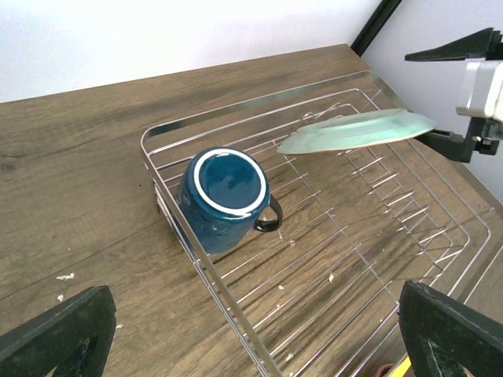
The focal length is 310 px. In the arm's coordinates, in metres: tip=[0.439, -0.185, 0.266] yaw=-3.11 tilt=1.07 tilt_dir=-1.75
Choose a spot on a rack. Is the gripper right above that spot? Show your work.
Rack: pixel (236, 308)
Going straight down, the gripper lands at: (167, 367)
Error right in the image ≈ 0.034 m
Error up in the image ≈ 0.032 m
Image right, in the arm's axes = (cos(yaw), sin(yaw)) = (cos(-3.11), sin(-3.11)) = (-1.000, -0.032)
Image up, in the arm's axes = (-sin(yaw), cos(yaw)) = (0.032, -1.000)
Move = error right * image right + error up * image up = 0.034 * (-1.000, -0.032) + 0.032 * (0.032, -1.000) = (-0.033, -0.033) m
Target = tip + move = (0.439, -0.185) + (-0.033, -0.033) = (0.406, -0.218) m
Length of the move = sqrt((-0.033)^2 + (-0.033)^2) = 0.047 m
Lined up (within 0.02 m)? 0.047 >= 0.02, so no
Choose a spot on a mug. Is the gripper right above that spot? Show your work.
Mug: pixel (227, 196)
Going straight down, the gripper lands at: (167, 367)
Error right in the image ≈ 0.022 m
Error up in the image ≈ 0.127 m
Image right, in the arm's axes = (cos(yaw), sin(yaw)) = (cos(-3.11), sin(-3.11)) = (-1.000, -0.032)
Image up, in the arm's axes = (-sin(yaw), cos(yaw)) = (0.032, -1.000)
Move = error right * image right + error up * image up = 0.022 * (-1.000, -0.032) + 0.127 * (0.032, -1.000) = (-0.018, -0.128) m
Target = tip + move = (0.439, -0.185) + (-0.018, -0.128) = (0.421, -0.313) m
Length of the move = sqrt((-0.018)^2 + (-0.128)^2) = 0.129 m
Lined up (within 0.02 m)? 0.129 >= 0.02, so no
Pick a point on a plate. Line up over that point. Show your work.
Plate: pixel (357, 132)
Going straight down, the gripper lands at: (167, 367)
Error right in the image ≈ 0.155 m
Error up in the image ≈ 0.214 m
Image right, in the arm's axes = (cos(yaw), sin(yaw)) = (cos(-3.11), sin(-3.11)) = (-1.000, -0.032)
Image up, in the arm's axes = (-sin(yaw), cos(yaw)) = (0.032, -1.000)
Move = error right * image right + error up * image up = 0.155 * (-1.000, -0.032) + 0.214 * (0.032, -1.000) = (-0.148, -0.219) m
Target = tip + move = (0.439, -0.185) + (-0.148, -0.219) = (0.291, -0.404) m
Length of the move = sqrt((-0.148)^2 + (-0.219)^2) = 0.264 m
Lined up to begin with (within 0.02 m)? 0.264 >= 0.02, so no
